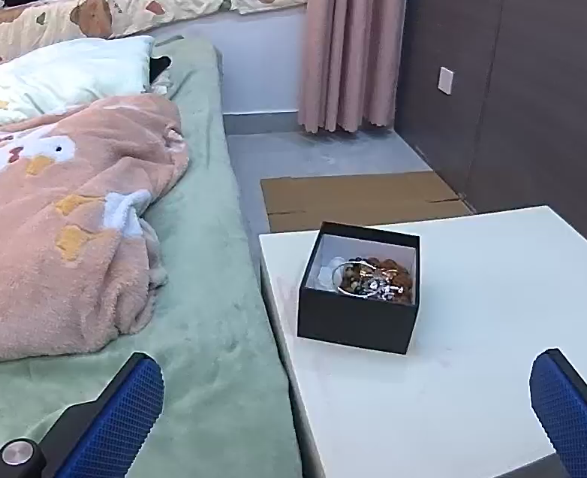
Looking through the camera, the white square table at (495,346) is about 42 cm away.
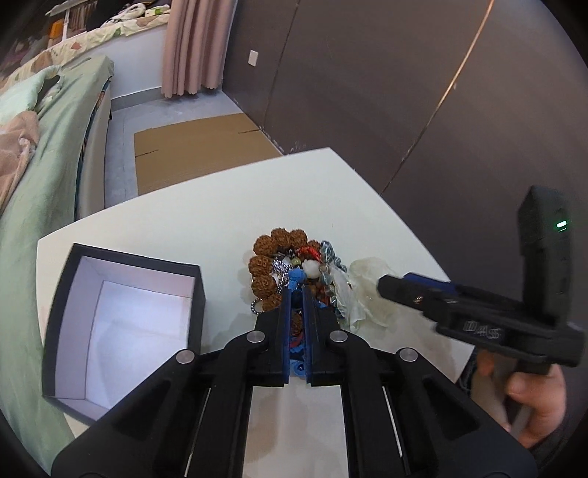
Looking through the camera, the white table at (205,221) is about 22 cm away.
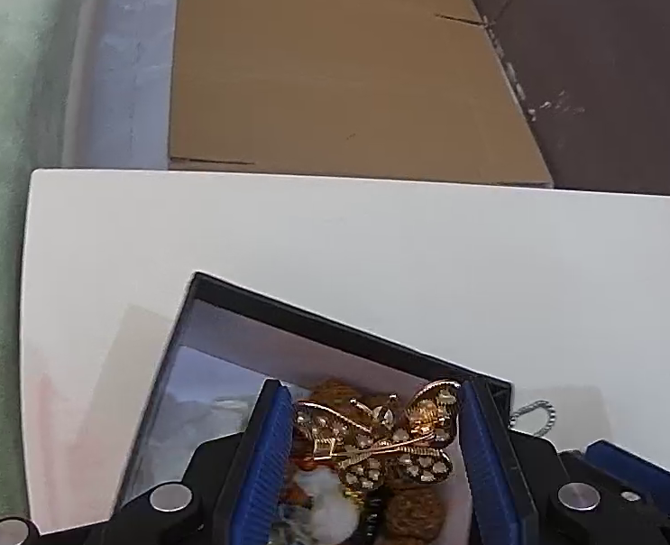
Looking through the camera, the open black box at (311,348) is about 17 cm away.
